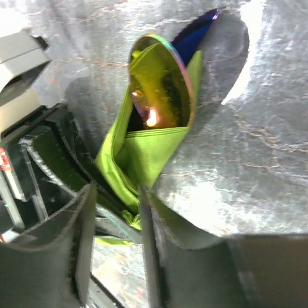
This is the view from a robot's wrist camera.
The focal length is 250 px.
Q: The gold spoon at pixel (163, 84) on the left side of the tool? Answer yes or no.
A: No
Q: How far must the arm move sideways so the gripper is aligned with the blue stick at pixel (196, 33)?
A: Relative to the jaws, the side-to-side position of the blue stick at pixel (196, 33) is 3.8cm right.
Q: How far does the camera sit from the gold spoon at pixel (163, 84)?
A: From the lens, the gold spoon at pixel (163, 84) is about 13.0cm away.
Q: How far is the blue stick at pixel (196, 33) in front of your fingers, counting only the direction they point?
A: In the pointing direction, the distance still to close between the jaws and the blue stick at pixel (196, 33) is 3.9cm.
